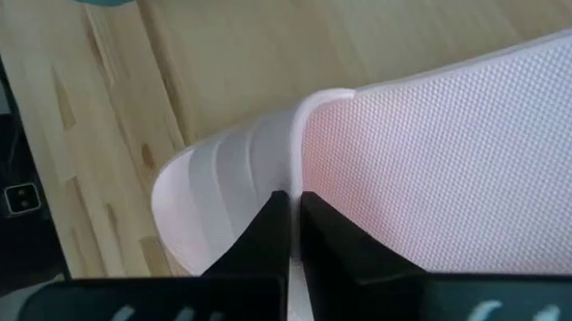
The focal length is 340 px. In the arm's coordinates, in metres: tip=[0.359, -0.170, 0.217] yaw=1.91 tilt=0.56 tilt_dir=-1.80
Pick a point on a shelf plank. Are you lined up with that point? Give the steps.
Shelf plank: pixel (239, 55)
Spot straight below the gripper: (390, 156)
Gap right in the image ~ -0.160 m
Gap up in the image ~ 0.105 m
Image right, in the arm's axes = (cos(yaw), sin(yaw)) = (cos(1.91), sin(1.91)) = (-0.333, 0.943)
Image up, in the arm's axes = (-sin(yaw), cos(yaw)) = (-0.943, -0.333)
Move = gap right * image right + gap up * image up = -0.160 * (-0.333, 0.943) + 0.105 * (-0.943, -0.333) = (-0.046, -0.186) m
Goal = tip + move = (0.359, -0.170) + (-0.046, -0.186) = (0.313, -0.356) m
Distance to move = sqrt((-0.046)**2 + (-0.186)**2) = 0.192 m
Lined up (within 0.02 m)? 0.192 >= 0.02, so no
